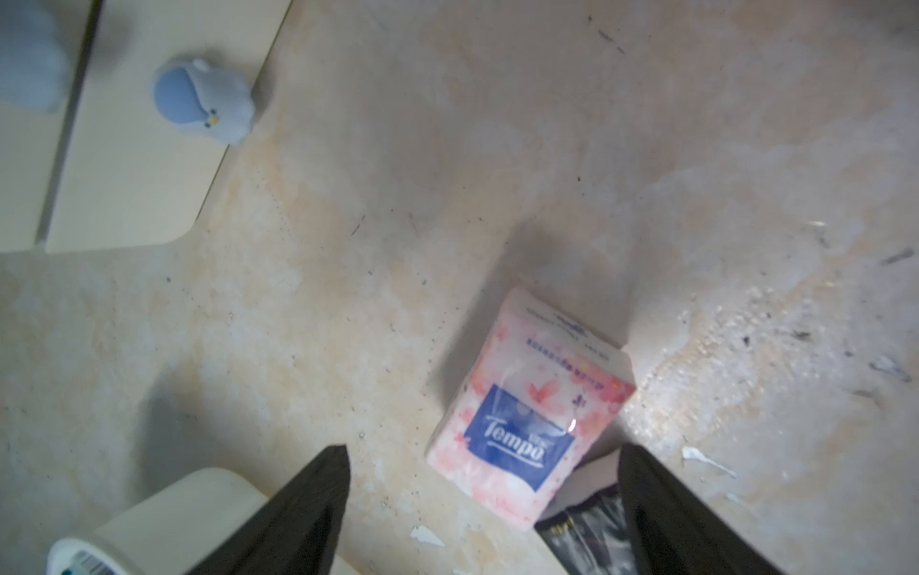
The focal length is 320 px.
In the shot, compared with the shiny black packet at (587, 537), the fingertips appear higher.
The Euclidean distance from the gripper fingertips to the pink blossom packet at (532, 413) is 3.0 centimeters.
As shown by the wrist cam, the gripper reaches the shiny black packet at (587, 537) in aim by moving down.
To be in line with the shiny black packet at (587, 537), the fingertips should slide 4.4 centimeters to the right.
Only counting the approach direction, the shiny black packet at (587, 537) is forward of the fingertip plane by 0.7 centimeters.
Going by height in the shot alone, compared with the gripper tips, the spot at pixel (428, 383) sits higher.
